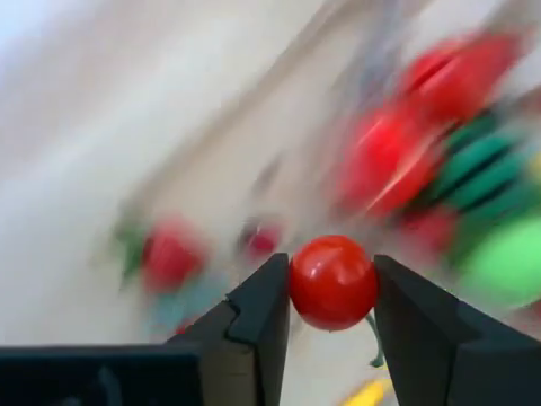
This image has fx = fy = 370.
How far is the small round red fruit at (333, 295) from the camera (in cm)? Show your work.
Real size ≈ 2.4 cm
Opposite edges: (333, 235), (333, 331)
Size in the image = 331 - 235 = 96 px
Depth = focal length * real size / size in the image = 370 * 2.4 / 96 = 9.2 cm
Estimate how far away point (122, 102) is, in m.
0.210
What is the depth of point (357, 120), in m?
0.249
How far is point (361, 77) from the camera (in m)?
0.257
